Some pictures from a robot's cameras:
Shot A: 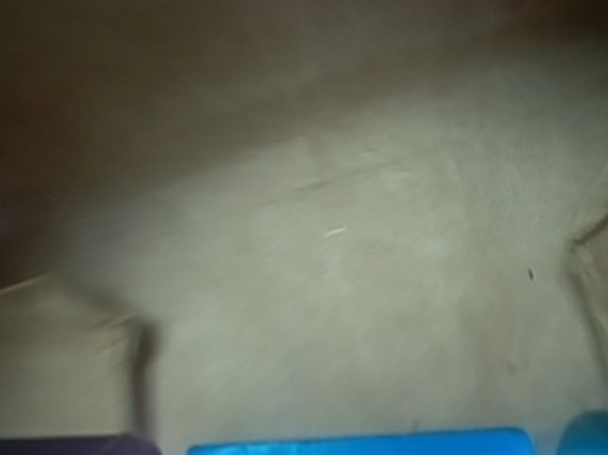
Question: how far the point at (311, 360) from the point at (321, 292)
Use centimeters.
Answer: Roughly 1.5 cm.

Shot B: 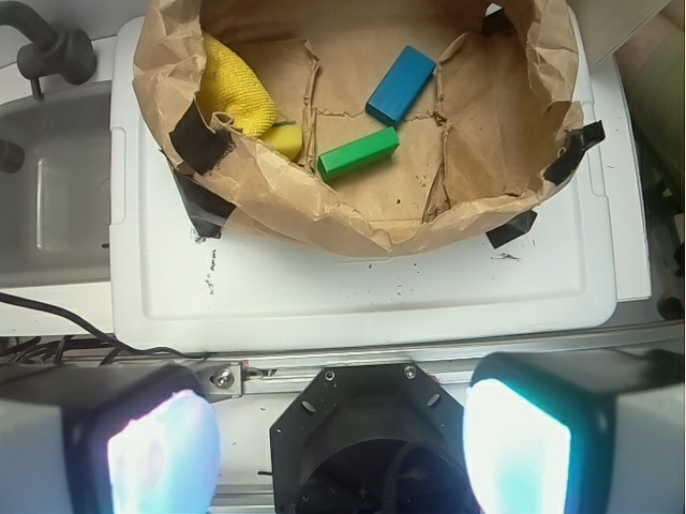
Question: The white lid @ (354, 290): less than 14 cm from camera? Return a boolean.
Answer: False

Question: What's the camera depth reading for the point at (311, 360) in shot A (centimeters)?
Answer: Roughly 14.0 cm.

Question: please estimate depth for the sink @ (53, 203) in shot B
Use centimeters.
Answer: Roughly 30.7 cm.

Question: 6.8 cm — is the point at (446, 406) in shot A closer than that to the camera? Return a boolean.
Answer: False

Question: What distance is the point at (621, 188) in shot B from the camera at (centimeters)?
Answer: Roughly 28.7 cm.

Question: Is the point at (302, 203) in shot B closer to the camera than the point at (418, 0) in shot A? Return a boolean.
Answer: False

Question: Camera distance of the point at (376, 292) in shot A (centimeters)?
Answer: Roughly 14.0 cm.

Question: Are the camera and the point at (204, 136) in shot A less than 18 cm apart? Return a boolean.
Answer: True

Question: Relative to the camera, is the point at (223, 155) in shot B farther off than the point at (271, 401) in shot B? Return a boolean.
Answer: False

